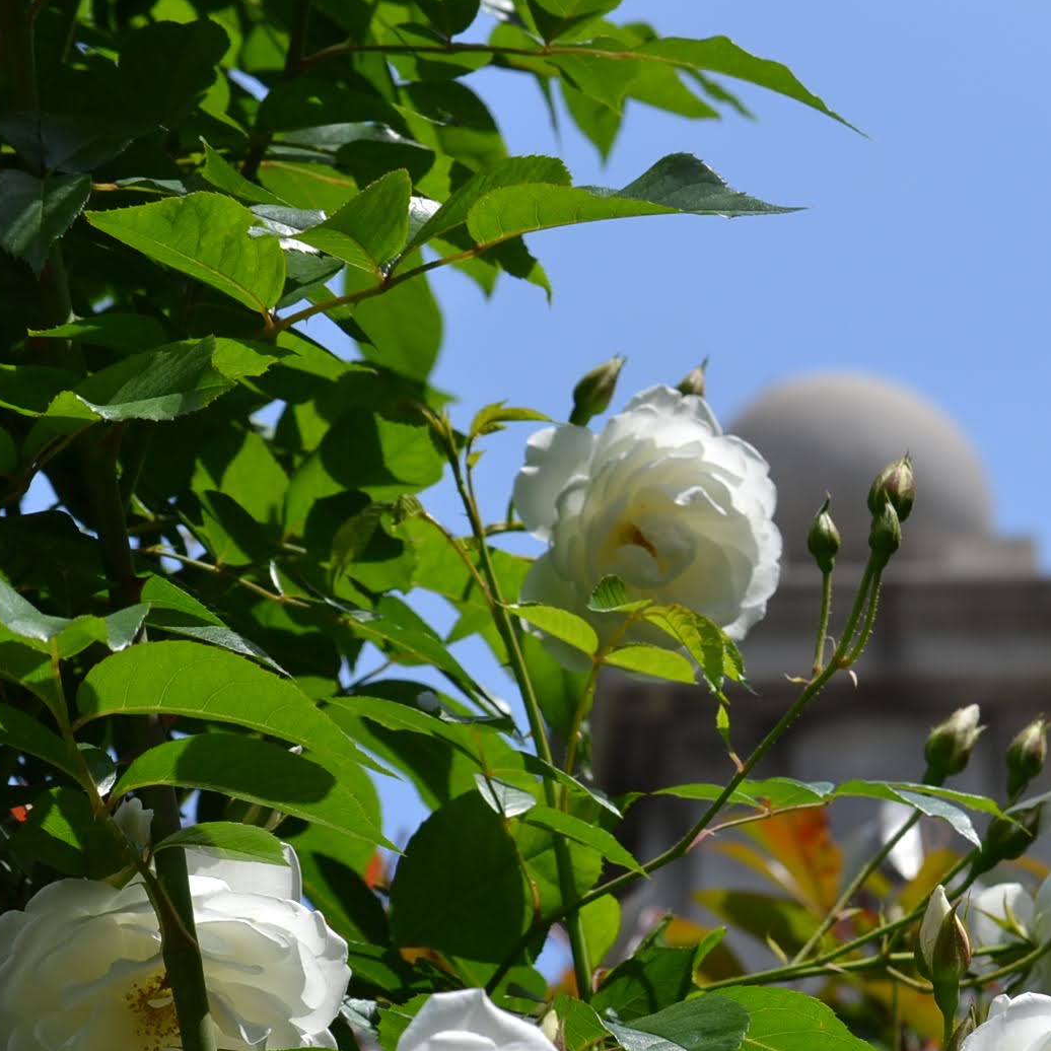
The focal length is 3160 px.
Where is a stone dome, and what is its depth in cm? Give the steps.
Location: (852, 456)
Endpoints: (754, 400), (1030, 556)
Size in the image = √((1030 - 754)² + (556 - 400)²) = 317 px
True size ≈ 42.0 cm
Distance from the camera = focal length · true size / size in the image = 3160 · 42.0 / 317 = 418.7 cm
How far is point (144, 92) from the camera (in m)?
1.43
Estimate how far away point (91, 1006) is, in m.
1.31
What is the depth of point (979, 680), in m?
3.60
